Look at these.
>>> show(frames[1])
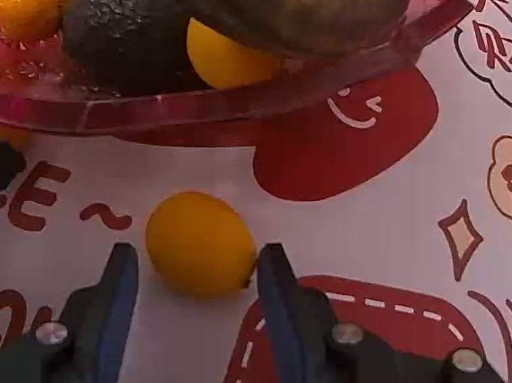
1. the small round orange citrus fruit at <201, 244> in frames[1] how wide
Approximately 31 millimetres.
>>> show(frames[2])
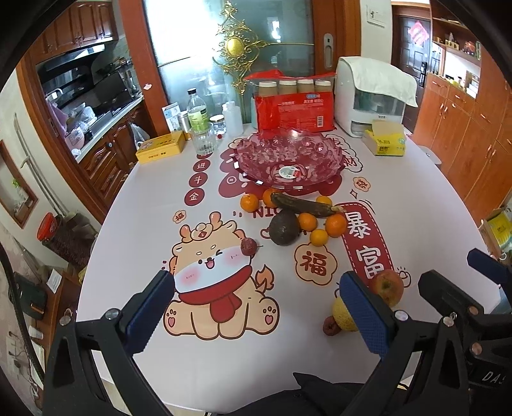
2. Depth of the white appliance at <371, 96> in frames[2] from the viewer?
Approximately 473 millimetres.
